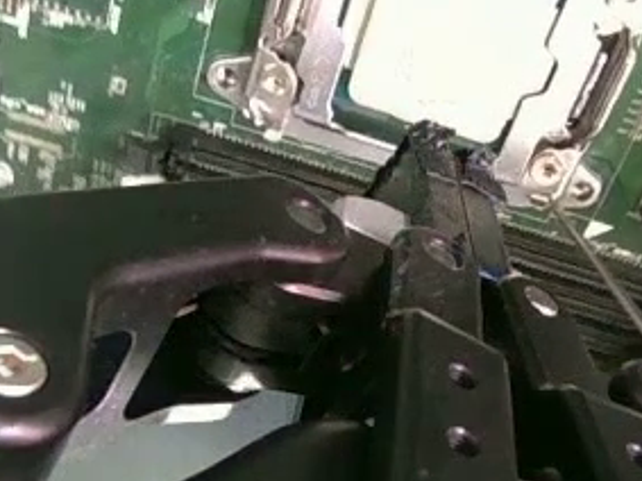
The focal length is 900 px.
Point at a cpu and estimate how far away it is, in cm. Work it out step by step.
Position in the image: (457, 28)
Opposite edges: (369, 9), (550, 70)
Span in pixels = √((550 - 369)² + (70 - 9)²) = 191 px
Physical span ≈ 4.4 cm
Depth = focal length × physical span / span in pixels = 900 × 4.4 / 191 = 20.7 cm
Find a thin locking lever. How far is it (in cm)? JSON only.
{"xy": [606, 282], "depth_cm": 24.3}
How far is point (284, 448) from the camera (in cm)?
8.1
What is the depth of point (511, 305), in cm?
12.1
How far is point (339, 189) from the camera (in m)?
0.23
